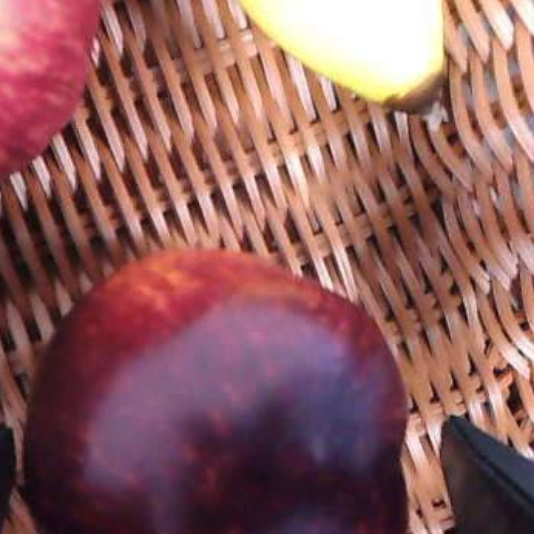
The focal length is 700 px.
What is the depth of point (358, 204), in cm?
15.3
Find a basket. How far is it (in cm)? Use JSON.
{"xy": [522, 239], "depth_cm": 13.9}
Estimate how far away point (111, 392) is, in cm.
9.3
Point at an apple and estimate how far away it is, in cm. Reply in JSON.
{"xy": [213, 482], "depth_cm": 8.8}
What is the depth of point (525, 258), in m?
0.140
